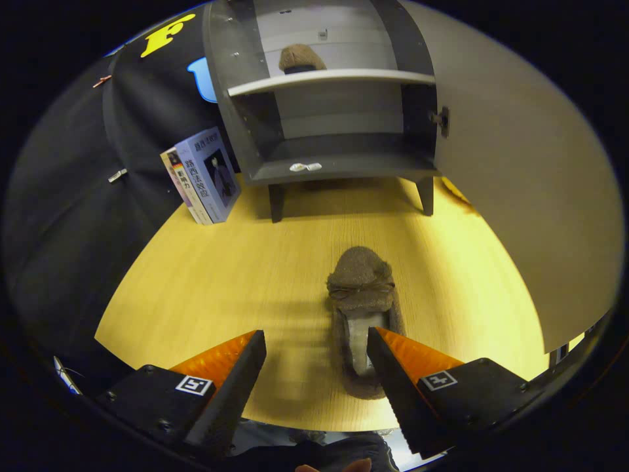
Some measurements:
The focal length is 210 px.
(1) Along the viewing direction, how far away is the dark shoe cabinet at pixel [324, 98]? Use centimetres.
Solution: 46.0
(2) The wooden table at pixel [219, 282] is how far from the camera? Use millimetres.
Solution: 357
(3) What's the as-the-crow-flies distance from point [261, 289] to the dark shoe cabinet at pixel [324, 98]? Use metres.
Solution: 0.545
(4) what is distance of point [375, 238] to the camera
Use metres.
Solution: 0.378
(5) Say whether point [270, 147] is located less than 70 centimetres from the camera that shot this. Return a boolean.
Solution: true
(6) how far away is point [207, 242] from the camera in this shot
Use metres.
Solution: 0.460
